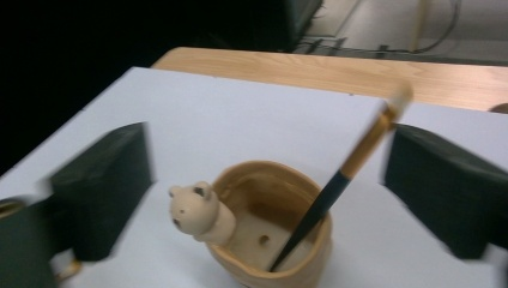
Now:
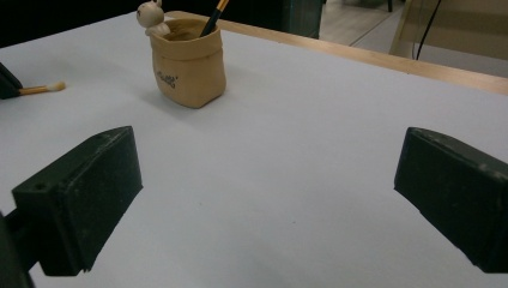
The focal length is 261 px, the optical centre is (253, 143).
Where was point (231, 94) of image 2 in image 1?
[339, 247]
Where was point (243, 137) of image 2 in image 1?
out of view
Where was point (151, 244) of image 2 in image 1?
out of view
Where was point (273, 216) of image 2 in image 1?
out of view
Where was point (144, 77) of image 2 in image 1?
hidden
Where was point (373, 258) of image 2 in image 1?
out of view
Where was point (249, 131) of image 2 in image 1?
out of view
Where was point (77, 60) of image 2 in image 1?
hidden
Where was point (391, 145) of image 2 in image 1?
out of view
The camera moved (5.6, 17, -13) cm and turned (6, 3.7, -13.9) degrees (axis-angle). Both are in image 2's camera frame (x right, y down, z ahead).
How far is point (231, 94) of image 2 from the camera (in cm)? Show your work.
In image 1: (339, 247)
Lens distortion: small
Corrected for the turn = (339, 247) rotated by (-6, -3.7, 13.9) degrees = (293, 295)
Shift in y = 295 - 94 = 201 px
Pixels from centre = 295 - 143 = 152 px
Depth = (focal length · move down - pixels from centre · move ahead) / shift = (261 · 17 - 152 · (-13)) / 201 = (4437 - (-1976)) / 201 = 6413 / 201 = 31.9 cm
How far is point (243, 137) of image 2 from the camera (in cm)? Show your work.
In image 1: out of view, so can't triangulate
Estimated depth ≈ 25.5 cm
